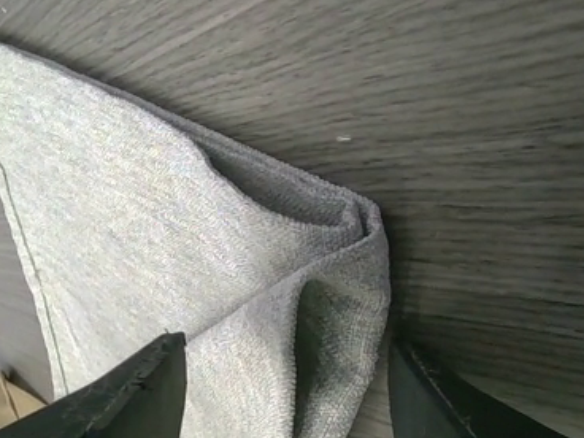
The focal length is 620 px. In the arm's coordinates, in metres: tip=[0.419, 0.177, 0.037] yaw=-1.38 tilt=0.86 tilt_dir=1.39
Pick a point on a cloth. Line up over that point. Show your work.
Cloth: pixel (154, 227)
Where the gripper would land: (288, 347)
Offset right in the image ~ -0.076 m
Offset up in the image ~ -0.003 m
Image right, in the arm's axes = (cos(yaw), sin(yaw)) = (cos(-1.38), sin(-1.38)) = (0.190, -0.982)
Image up, in the arm's axes = (-sin(yaw), cos(yaw)) = (0.982, 0.190)
Move = offset right * image right + offset up * image up = -0.076 * (0.190, -0.982) + (-0.003) * (0.982, 0.190) = (-0.017, 0.074) m
New position = tip + move = (0.419, 0.177) + (-0.017, 0.074) = (0.402, 0.251) m
Distance to move = sqrt((-0.017)**2 + 0.074**2) = 0.076 m
Lined up already (within 0.02 m)? 0.076 >= 0.02, so no
